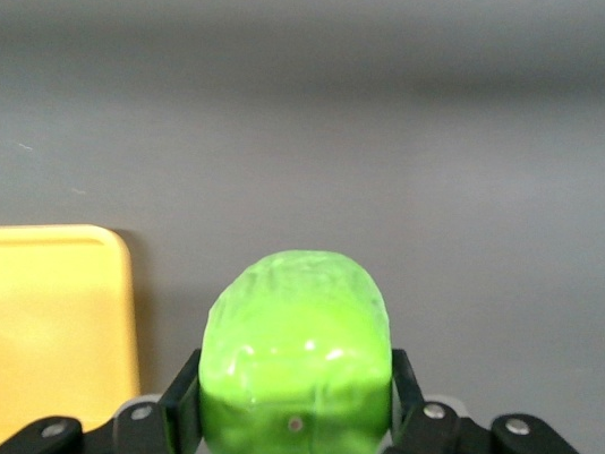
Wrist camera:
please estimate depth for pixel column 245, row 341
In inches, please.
5.0 in
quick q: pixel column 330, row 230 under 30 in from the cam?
Yes
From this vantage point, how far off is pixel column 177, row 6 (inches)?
19.6 in
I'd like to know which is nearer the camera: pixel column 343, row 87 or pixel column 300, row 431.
Pixel column 300, row 431
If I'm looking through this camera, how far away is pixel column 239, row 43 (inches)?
19.5 in
